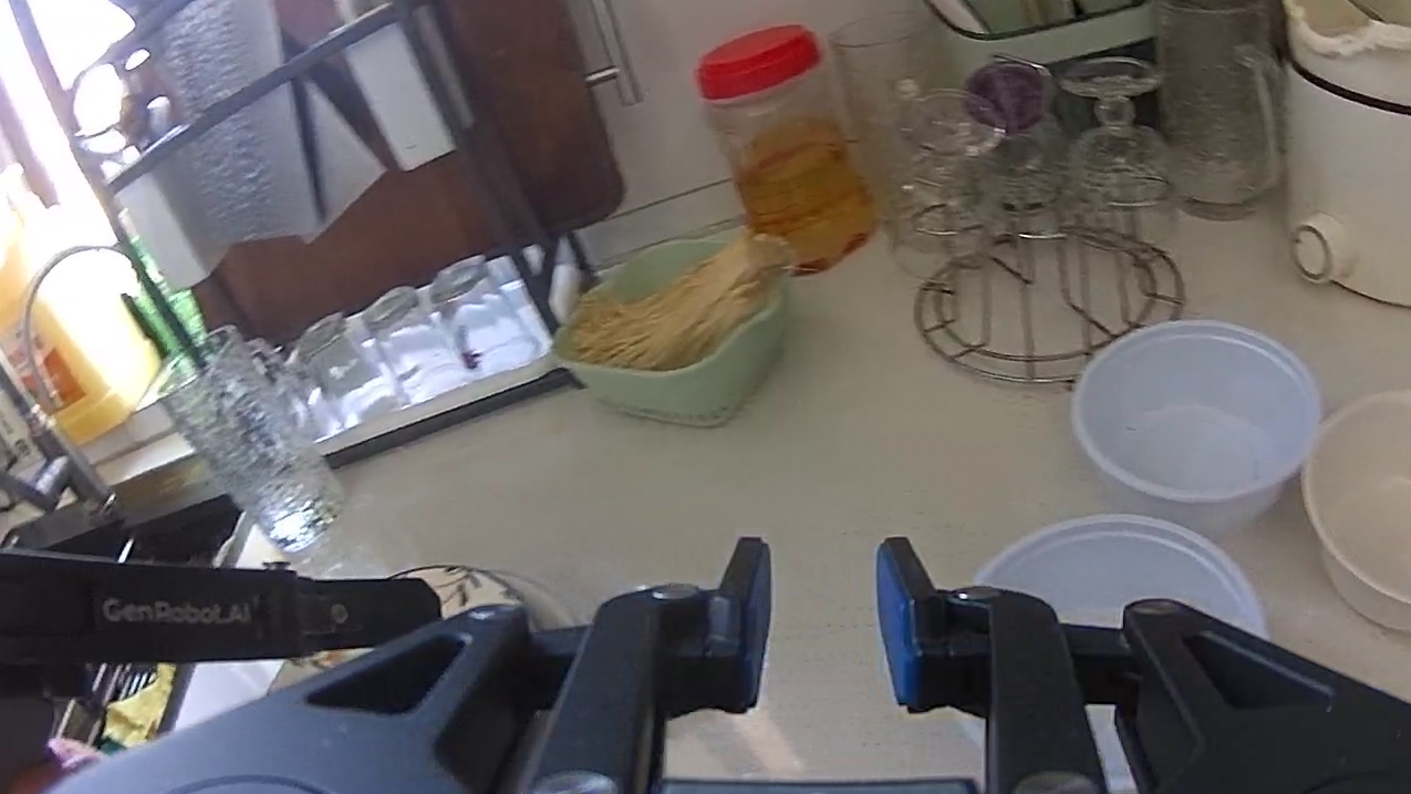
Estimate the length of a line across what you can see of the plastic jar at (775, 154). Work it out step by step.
Actual size ≈ 8.5 cm
Edges: (731, 170), (842, 132)
Apparent size = sqrt((842 - 731)^2 + (170 - 132)^2) = 117 px
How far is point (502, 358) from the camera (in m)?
0.588
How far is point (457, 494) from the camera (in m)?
0.508
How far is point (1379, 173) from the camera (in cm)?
36.5
